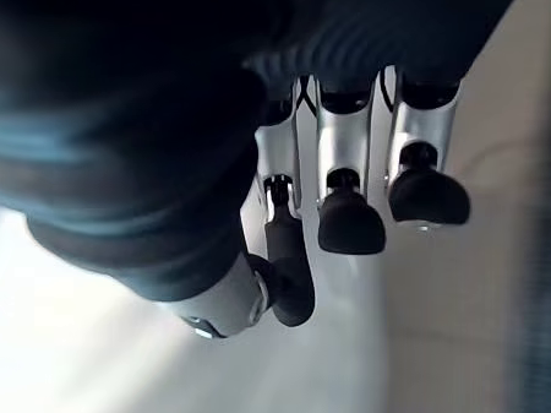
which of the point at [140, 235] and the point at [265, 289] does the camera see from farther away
the point at [265, 289]

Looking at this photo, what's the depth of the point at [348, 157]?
15.1 centimetres

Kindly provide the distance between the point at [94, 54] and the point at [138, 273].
5.1 centimetres

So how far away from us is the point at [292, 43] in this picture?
7.8 centimetres

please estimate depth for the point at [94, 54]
5.5 centimetres

